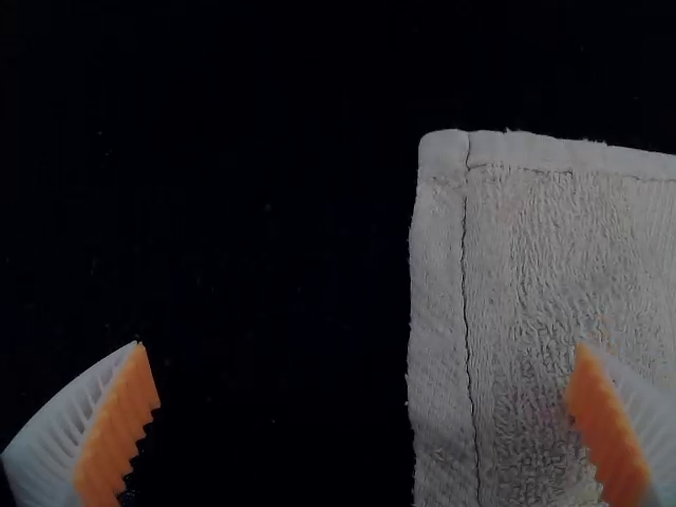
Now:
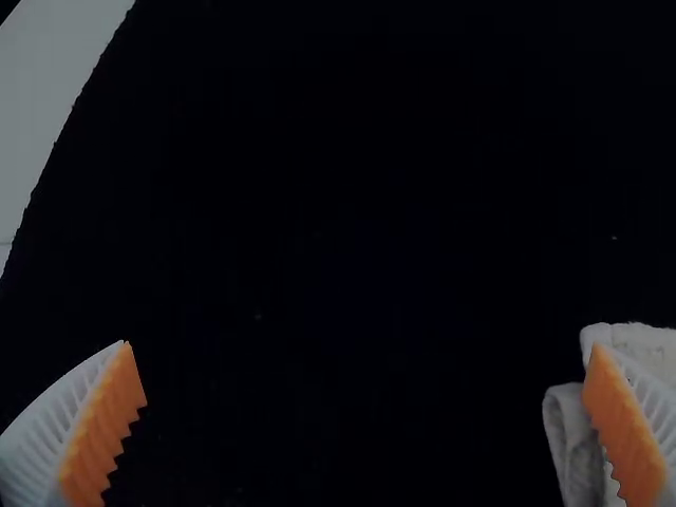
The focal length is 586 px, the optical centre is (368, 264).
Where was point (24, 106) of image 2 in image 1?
out of view
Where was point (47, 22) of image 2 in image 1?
out of view
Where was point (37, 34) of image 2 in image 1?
out of view
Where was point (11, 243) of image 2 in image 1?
out of view
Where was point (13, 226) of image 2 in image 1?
out of view
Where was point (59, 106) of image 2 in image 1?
out of view
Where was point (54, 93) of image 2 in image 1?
out of view
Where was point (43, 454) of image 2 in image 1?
on the gripper
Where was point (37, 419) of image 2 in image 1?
on the gripper
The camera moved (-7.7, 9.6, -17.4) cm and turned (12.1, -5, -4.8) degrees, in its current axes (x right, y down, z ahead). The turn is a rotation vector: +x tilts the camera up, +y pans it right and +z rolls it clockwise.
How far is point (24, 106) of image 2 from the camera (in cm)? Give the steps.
Same point in image 1: out of view, so can't triangulate
Depth by eye ≈ 34.7 cm
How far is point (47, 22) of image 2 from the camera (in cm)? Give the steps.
Same point in image 1: out of view, so can't triangulate
Depth by eye ≈ 43.1 cm
